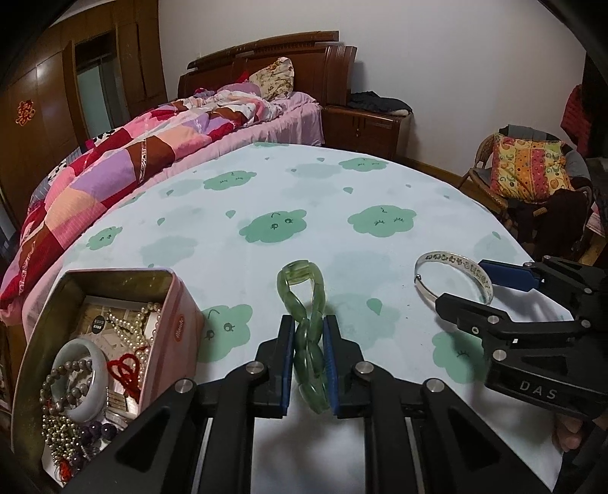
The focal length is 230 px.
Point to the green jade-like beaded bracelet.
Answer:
(306, 323)

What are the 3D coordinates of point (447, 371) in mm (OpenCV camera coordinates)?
(91, 71, 120)

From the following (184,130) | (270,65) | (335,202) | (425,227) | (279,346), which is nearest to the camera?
(279,346)

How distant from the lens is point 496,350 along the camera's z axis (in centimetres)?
7.3

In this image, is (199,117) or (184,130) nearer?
(184,130)

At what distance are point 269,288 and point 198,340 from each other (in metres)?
0.07

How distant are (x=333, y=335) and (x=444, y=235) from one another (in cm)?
17.0

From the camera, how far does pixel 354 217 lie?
0.22 meters

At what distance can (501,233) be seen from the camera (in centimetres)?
19.5

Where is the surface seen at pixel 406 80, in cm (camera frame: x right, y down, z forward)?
(69.9, -127.7, 116.5)

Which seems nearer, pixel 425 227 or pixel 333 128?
pixel 425 227

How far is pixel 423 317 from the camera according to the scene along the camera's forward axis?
0.15 metres

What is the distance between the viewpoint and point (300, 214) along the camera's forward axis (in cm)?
23.0

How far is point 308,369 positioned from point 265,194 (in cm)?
20.4

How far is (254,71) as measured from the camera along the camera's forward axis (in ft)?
4.54

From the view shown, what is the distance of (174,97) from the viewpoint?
224.9 centimetres

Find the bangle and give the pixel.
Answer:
(454, 274)

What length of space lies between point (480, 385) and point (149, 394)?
0.628 ft

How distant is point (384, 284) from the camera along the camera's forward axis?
0.17 m
